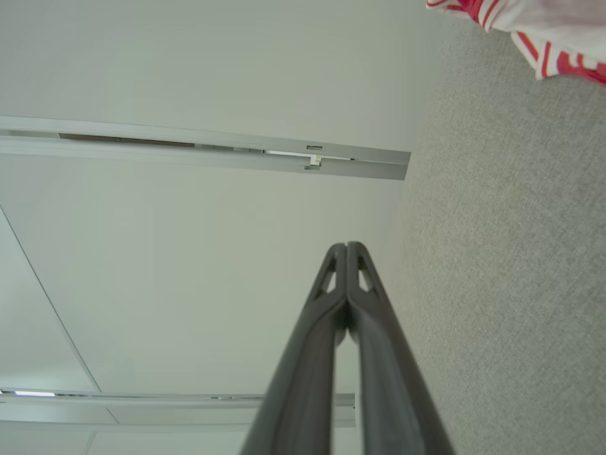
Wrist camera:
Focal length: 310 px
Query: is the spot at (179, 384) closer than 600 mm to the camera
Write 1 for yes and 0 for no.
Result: 0
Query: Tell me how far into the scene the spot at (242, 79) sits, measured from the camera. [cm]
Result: 64.3 cm
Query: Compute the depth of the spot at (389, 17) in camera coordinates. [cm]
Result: 56.5 cm
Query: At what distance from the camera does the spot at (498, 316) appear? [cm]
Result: 19.3 cm
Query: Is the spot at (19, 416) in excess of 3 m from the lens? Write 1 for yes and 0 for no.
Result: 0
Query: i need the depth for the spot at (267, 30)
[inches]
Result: 23.3 in
